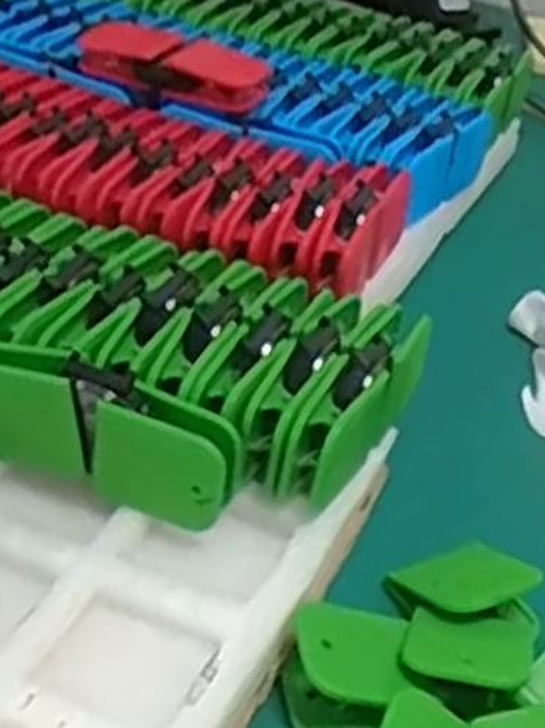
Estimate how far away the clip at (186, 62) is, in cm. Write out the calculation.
Opposite edges: (76, 43), (269, 89)
Real size ≈ 12.0 cm
Size in the image = √((269 − 76)² + (89 − 43)²) = 198 px
Focal length ≈ 1130 px
Distance from the camera = focal length × real size / size in the image = 1130 × 12.0 / 198 = 68.5 cm
